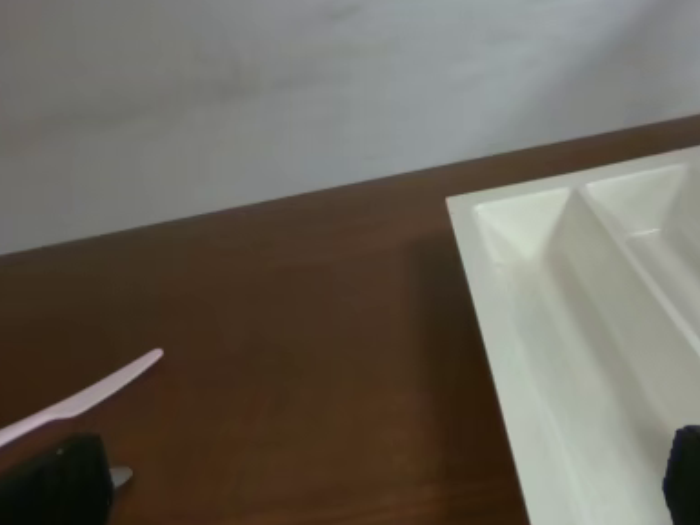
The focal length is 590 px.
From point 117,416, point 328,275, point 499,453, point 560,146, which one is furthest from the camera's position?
point 560,146

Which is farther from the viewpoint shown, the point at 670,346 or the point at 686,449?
the point at 670,346

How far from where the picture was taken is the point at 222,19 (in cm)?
55.2

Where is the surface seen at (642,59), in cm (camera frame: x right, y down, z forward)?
(28.2, -19.6, 54.3)

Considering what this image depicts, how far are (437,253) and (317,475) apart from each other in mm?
211

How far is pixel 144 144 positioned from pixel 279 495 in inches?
16.89

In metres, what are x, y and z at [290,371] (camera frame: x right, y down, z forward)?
(-0.038, 0.070, 0.388)

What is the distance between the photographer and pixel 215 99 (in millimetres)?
589

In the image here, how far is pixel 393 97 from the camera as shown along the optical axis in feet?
1.892

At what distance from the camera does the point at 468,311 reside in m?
0.391

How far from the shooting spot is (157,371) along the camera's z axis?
42.6 centimetres

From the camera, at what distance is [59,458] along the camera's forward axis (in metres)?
0.086

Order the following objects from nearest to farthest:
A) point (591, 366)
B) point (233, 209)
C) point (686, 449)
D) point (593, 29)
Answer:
point (686, 449) → point (591, 366) → point (593, 29) → point (233, 209)

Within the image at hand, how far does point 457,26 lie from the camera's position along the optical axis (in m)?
0.540

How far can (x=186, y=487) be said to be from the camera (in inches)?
12.85

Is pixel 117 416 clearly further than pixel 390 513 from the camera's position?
Yes

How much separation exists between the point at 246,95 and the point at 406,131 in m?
0.162

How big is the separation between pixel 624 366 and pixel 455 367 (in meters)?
0.095

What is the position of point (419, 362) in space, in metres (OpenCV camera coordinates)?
(0.043, 0.061, 0.363)

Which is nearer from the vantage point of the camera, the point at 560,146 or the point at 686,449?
the point at 686,449

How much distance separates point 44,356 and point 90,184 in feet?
0.750

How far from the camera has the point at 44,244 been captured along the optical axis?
2.247 feet

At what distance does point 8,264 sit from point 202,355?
36.6 centimetres
